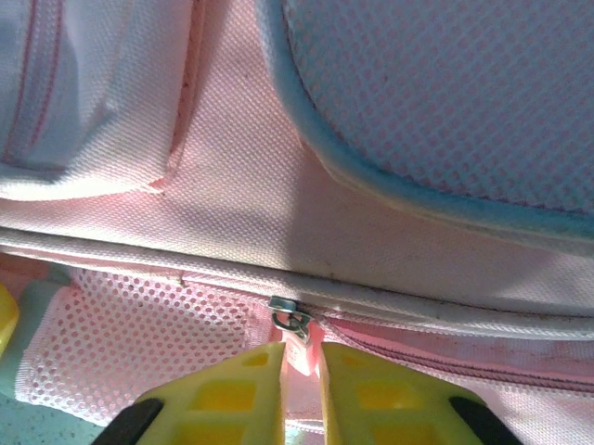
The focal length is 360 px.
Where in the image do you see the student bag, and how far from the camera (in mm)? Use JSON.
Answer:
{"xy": [371, 232], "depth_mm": 83}

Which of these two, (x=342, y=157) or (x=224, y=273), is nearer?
(x=342, y=157)

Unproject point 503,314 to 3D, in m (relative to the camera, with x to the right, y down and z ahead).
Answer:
(0.048, 0.021, 0.084)

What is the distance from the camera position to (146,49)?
76 mm

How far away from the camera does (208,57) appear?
7.9cm

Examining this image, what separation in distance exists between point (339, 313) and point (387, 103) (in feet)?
0.172

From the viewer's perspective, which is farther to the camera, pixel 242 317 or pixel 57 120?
pixel 242 317

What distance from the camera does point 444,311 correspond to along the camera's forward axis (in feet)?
0.271

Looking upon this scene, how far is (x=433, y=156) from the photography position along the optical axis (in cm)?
6.7

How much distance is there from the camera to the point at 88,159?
78 millimetres

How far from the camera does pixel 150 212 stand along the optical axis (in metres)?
0.091

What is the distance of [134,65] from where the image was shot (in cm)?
7.7

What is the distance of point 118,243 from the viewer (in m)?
0.098

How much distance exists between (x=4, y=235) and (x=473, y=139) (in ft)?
0.394

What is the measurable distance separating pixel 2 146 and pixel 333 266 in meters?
0.081

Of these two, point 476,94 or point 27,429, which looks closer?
point 476,94

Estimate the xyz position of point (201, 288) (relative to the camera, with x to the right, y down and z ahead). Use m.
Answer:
(-0.029, 0.019, 0.107)
